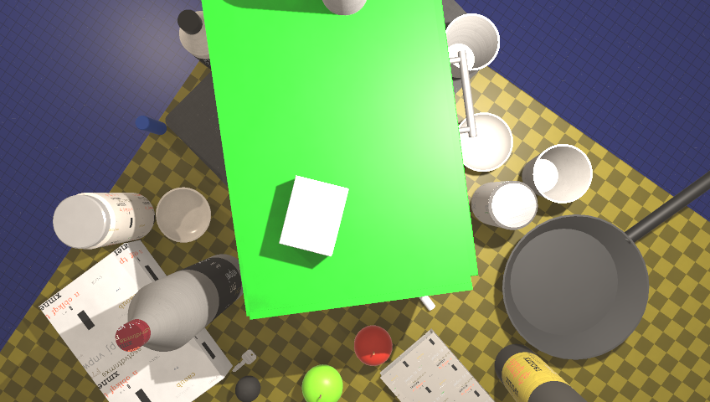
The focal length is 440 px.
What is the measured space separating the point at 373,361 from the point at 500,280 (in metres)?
0.261

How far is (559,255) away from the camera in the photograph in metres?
0.757

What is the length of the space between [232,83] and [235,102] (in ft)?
0.074

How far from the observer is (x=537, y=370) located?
653 mm

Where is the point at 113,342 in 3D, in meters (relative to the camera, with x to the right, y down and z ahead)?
(-0.398, 0.233, 0.719)

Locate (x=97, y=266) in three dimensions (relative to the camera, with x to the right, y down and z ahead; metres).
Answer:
(-0.423, 0.108, 0.717)

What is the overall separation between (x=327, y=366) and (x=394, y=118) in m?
0.453

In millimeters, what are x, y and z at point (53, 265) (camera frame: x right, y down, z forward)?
(-1063, 226, 1536)

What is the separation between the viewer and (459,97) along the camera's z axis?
758 millimetres

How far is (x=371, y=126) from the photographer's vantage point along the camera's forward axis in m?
0.506

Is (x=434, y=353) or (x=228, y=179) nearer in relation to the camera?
(x=228, y=179)

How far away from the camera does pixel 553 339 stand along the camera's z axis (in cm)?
74.9

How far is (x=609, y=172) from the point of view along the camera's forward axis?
0.757 meters

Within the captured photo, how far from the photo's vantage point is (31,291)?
153.9 centimetres

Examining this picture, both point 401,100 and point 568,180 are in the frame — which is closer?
point 401,100

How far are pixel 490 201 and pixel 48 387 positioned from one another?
0.829 meters

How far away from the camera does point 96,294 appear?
71.8 centimetres

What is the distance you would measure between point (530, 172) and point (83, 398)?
865 mm

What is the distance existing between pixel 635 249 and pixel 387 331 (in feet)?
1.421

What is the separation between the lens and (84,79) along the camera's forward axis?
4.991ft
